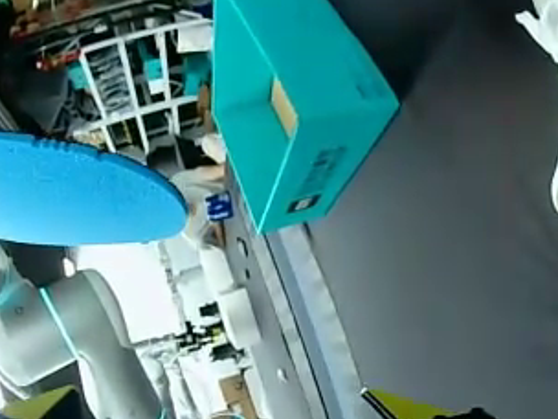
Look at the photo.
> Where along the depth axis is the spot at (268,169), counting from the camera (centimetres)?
79.0 cm
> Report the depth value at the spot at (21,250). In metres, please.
4.306 m
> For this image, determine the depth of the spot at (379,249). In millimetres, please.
597 mm
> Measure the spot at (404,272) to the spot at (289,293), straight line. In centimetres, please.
74.7 cm
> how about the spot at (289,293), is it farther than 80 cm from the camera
yes
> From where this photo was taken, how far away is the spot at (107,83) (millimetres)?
3333 mm
